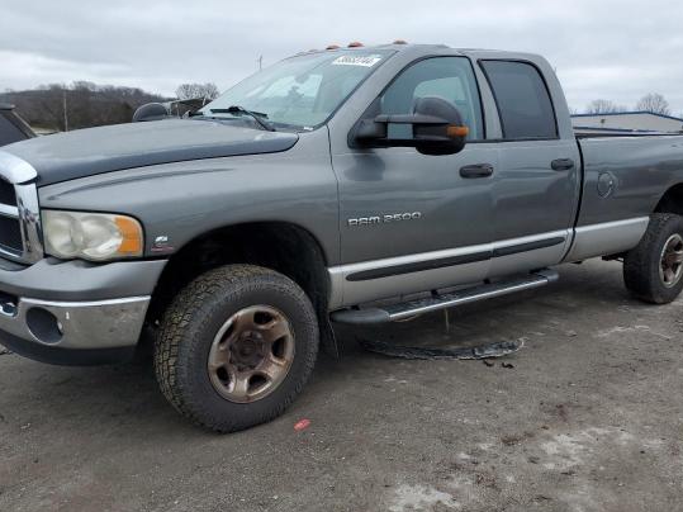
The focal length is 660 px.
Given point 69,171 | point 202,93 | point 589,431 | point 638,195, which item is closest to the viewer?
point 69,171

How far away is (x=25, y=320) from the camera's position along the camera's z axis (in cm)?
279

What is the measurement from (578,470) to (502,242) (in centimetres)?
162

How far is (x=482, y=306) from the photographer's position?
550 centimetres

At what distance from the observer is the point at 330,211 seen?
3.26 m

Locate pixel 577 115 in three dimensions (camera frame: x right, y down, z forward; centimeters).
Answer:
(407, -242, 1149)

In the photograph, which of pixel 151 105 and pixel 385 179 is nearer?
pixel 385 179

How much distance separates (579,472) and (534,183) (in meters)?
1.96

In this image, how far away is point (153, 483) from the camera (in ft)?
8.99

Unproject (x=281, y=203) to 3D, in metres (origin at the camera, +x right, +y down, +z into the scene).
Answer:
(-0.28, -0.25, 3.09)

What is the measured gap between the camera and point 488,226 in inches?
157

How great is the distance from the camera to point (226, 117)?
384 cm

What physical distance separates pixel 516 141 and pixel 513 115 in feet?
0.63

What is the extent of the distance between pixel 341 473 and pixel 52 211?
162 cm

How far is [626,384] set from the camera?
3.83 metres

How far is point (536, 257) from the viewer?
4.44 metres

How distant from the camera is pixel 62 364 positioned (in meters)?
2.82

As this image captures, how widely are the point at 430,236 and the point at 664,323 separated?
2.47 m

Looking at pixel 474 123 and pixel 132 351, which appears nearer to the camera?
pixel 132 351

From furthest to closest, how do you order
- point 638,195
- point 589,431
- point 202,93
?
point 202,93, point 638,195, point 589,431

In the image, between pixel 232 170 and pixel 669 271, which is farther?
pixel 669 271

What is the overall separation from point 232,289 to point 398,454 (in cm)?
105

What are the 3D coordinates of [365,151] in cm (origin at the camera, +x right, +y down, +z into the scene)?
(12, -54, 342)
